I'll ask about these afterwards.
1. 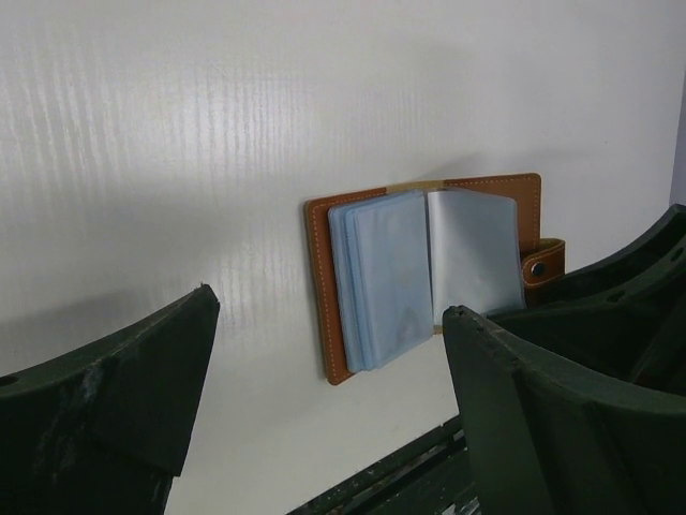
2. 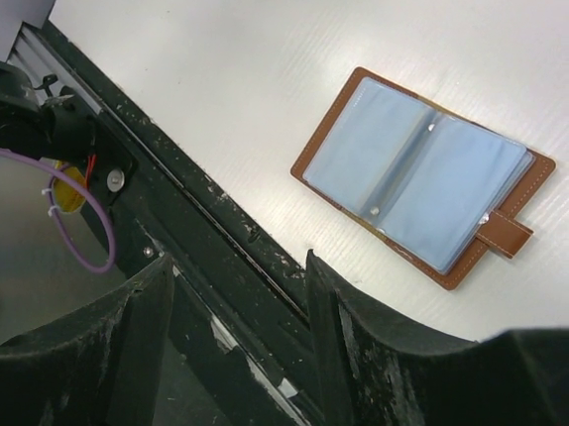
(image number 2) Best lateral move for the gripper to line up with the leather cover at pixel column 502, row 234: right.
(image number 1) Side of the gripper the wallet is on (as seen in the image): right
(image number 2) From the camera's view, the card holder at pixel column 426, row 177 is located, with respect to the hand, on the right.
